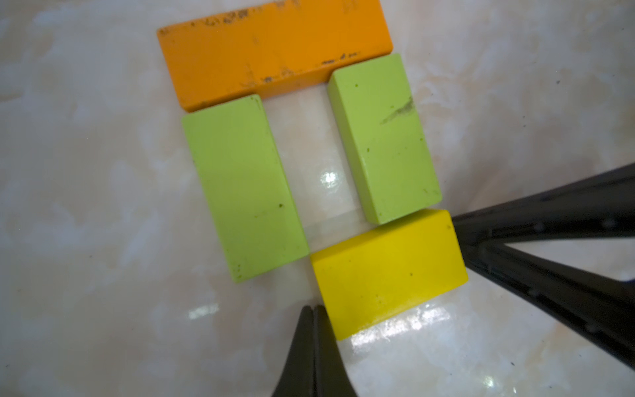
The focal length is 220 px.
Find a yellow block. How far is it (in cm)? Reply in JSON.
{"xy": [388, 272], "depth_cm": 8.4}
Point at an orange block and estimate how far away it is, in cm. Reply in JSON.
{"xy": [274, 52], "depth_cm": 8.4}
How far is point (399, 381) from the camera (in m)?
0.10
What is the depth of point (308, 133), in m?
0.10
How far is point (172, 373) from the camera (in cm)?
9.0
